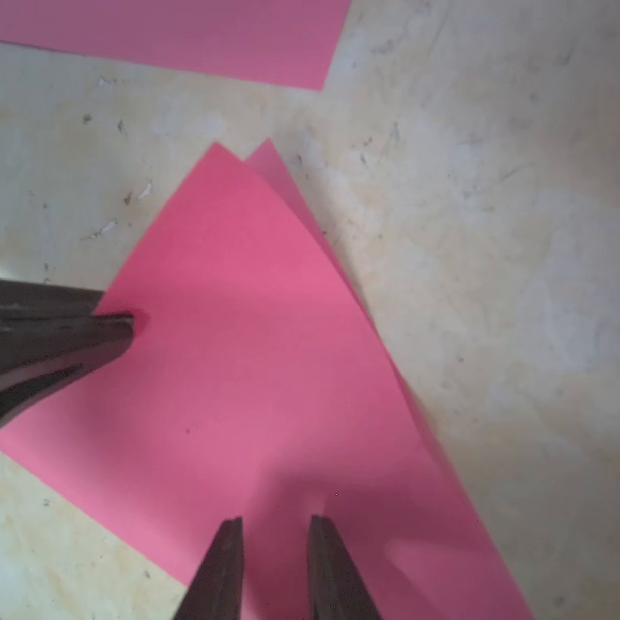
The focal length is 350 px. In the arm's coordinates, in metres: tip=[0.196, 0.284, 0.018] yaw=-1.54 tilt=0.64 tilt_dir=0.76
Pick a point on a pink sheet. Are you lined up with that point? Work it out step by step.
Pink sheet: at (252, 412)
Going straight down, the gripper lands at: (280, 526)
Offset right in the picture: about -0.008 m
Offset up in the picture: about 0.028 m
Picture right, in the arm's axes = (cos(yaw), sin(yaw)) = (cos(-1.54), sin(-1.54)) = (0.031, -1.000)
Picture up, in the arm's axes = (-sin(yaw), cos(yaw)) = (1.000, 0.031)
Move = offset right * picture right + offset up * picture up = -0.008 * (0.031, -1.000) + 0.028 * (1.000, 0.031) = (0.028, 0.009) m
New position = tip + move = (0.196, 0.284) + (0.028, 0.009) = (0.224, 0.293) m
Length of the move = sqrt(0.028^2 + 0.009^2) = 0.029 m
Lined up (within 0.02 m)? 0.029 >= 0.02, so no
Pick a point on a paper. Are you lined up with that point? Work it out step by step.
Paper: at (269, 42)
Going straight down, the gripper lands at: (280, 526)
Offset right in the picture: about -0.005 m
Offset up in the picture: about 0.127 m
Picture right, in the arm's axes = (cos(yaw), sin(yaw)) = (cos(-1.54), sin(-1.54)) = (0.031, -1.000)
Picture up, in the arm's axes = (-sin(yaw), cos(yaw)) = (1.000, 0.031)
Move = offset right * picture right + offset up * picture up = -0.005 * (0.031, -1.000) + 0.127 * (1.000, 0.031) = (0.127, 0.009) m
New position = tip + move = (0.196, 0.284) + (0.127, 0.009) = (0.323, 0.293) m
Length of the move = sqrt(0.127^2 + 0.009^2) = 0.127 m
Lined up (within 0.02 m)? 0.127 >= 0.02, so no
